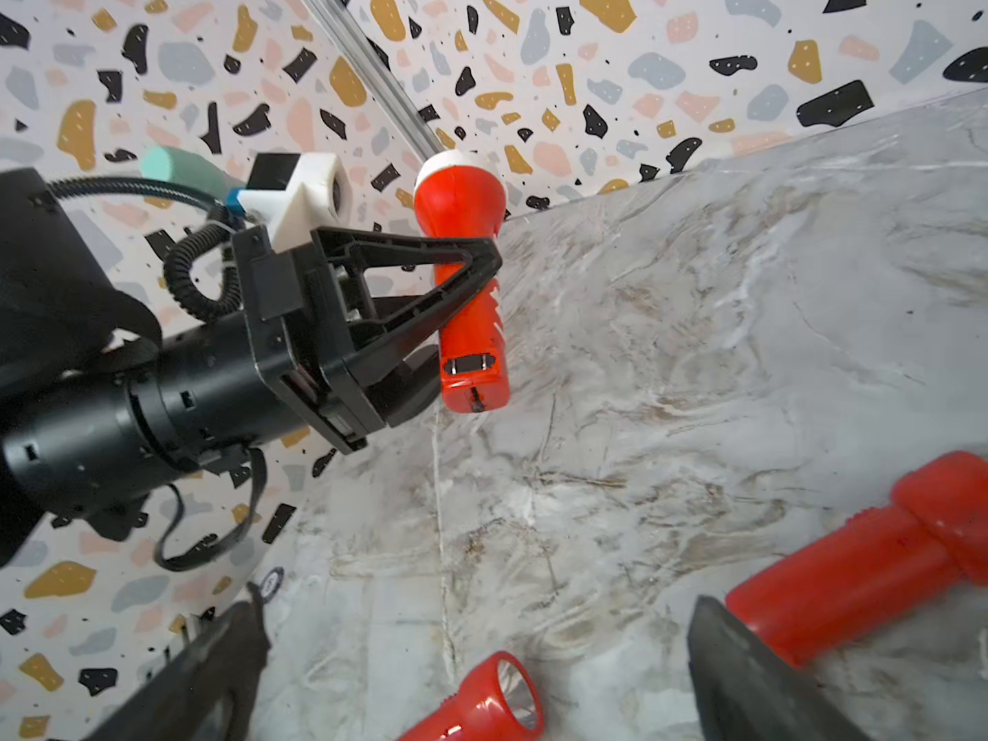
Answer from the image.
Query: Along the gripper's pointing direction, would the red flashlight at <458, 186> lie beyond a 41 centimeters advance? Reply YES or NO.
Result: NO
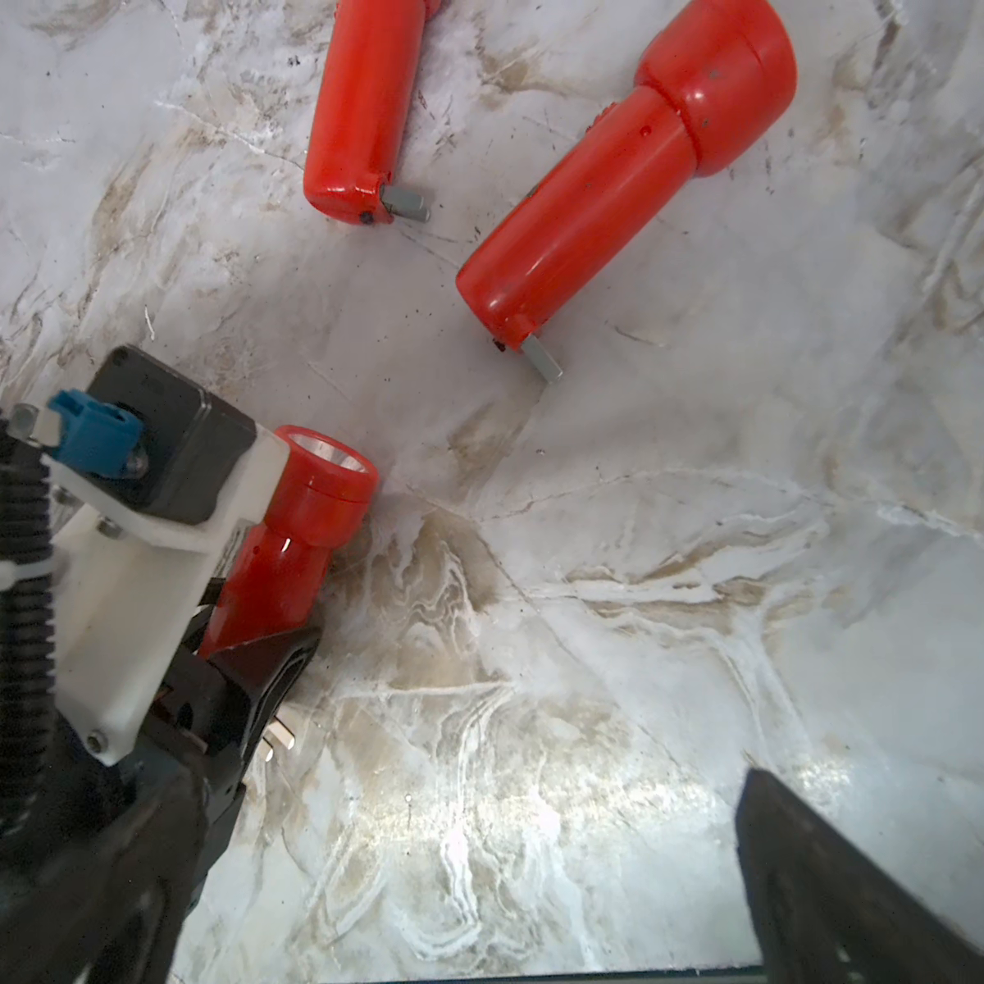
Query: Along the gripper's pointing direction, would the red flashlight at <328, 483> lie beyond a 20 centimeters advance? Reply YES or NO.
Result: NO
